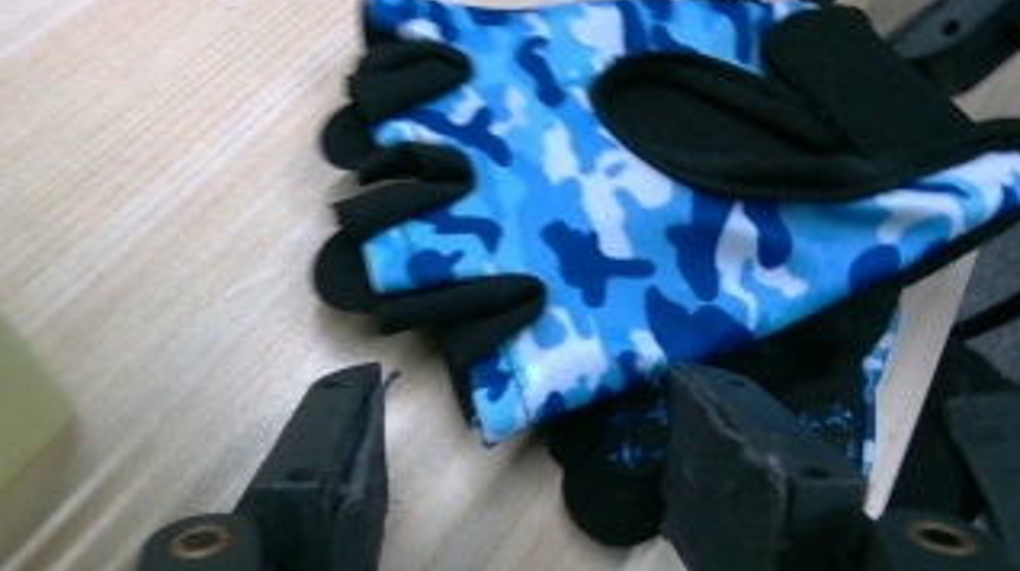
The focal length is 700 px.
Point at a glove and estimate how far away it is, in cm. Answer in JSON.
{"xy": [662, 168], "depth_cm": 11.8}
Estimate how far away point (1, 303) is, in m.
0.118
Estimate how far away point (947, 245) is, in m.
0.108
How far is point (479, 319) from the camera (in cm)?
11.2
